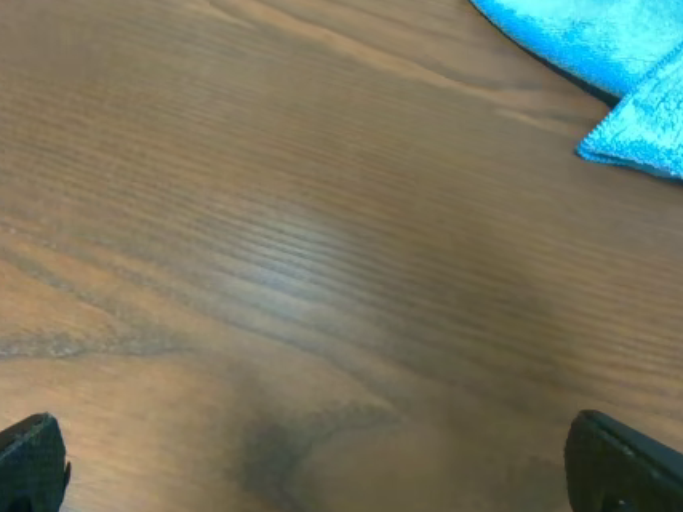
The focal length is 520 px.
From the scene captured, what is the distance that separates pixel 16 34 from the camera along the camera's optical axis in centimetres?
23.7

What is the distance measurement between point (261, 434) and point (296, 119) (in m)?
0.149

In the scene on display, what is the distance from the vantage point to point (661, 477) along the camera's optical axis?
0.074 metres

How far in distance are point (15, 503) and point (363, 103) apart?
0.767ft

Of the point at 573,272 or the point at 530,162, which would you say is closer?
the point at 573,272

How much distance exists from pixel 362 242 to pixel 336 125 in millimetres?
67

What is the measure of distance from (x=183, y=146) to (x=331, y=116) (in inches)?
2.98

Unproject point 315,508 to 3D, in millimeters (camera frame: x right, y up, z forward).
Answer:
(-9, -83, 169)

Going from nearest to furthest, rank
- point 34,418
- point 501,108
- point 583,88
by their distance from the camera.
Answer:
point 34,418 → point 501,108 → point 583,88

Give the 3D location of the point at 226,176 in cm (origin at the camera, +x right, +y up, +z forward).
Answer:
(-5.1, 3.5, 22.6)

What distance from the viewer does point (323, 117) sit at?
0.258 m

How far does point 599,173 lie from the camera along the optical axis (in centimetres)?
28.6

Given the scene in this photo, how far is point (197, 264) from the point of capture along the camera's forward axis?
7.94 inches

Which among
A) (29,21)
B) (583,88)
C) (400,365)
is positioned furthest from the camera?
(583,88)

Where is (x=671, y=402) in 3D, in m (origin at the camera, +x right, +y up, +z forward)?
(0.138, -0.061, 0.225)

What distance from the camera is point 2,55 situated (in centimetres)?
22.9

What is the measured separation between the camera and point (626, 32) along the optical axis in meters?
0.303

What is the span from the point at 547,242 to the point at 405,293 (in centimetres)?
8.2

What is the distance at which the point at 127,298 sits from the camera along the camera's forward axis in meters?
0.188

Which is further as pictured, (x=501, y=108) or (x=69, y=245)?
(x=501, y=108)

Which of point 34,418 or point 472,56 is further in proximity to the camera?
point 472,56

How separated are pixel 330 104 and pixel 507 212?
0.335 ft

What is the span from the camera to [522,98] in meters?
0.302
